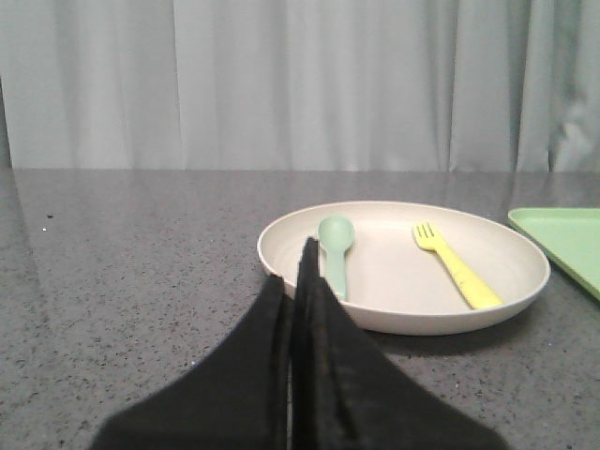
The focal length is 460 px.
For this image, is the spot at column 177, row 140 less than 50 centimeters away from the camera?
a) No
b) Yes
a) No
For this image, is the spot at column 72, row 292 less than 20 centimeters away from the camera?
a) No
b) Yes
a) No
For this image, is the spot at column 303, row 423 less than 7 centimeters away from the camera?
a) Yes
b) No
b) No
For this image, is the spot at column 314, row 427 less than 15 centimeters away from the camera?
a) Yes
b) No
a) Yes
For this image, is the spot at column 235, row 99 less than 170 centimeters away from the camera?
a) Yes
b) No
a) Yes
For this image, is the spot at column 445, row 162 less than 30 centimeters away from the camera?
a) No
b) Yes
a) No
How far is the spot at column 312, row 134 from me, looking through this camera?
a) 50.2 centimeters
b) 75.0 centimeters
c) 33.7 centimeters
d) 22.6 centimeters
b) 75.0 centimeters
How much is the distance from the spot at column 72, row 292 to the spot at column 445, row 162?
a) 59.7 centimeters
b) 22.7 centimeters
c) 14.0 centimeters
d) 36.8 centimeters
a) 59.7 centimeters
